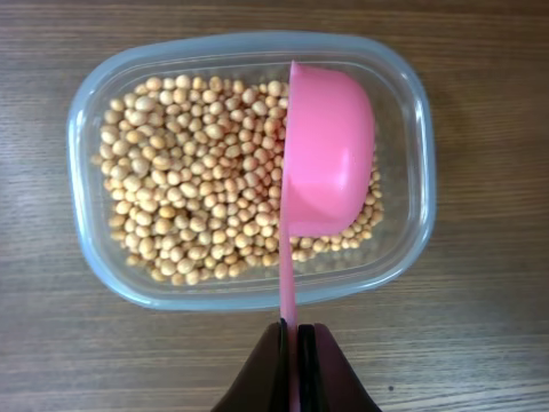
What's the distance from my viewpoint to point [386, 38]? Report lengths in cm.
23.4 cm
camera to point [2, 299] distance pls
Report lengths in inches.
9.3 in
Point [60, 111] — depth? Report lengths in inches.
9.1 in
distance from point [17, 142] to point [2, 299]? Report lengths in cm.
9.6 cm
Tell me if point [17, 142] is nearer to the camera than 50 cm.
Yes
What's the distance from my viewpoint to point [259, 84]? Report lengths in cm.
18.5 cm
